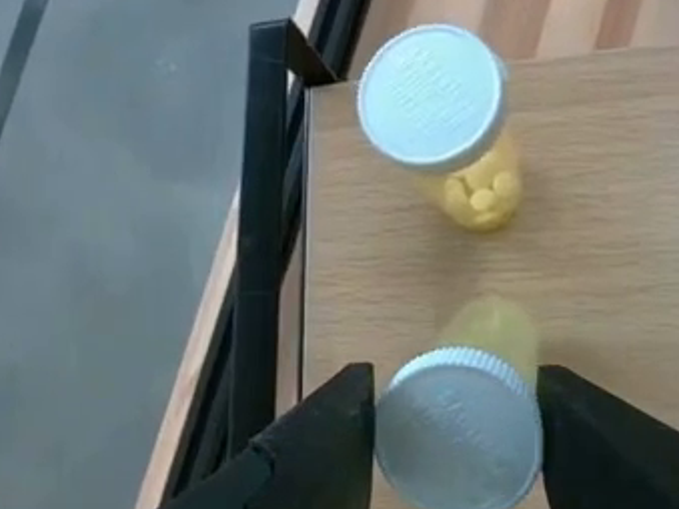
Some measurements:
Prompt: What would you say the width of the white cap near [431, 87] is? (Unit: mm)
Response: 25 millimetres

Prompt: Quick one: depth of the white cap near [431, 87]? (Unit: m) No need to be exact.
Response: 0.11 metres

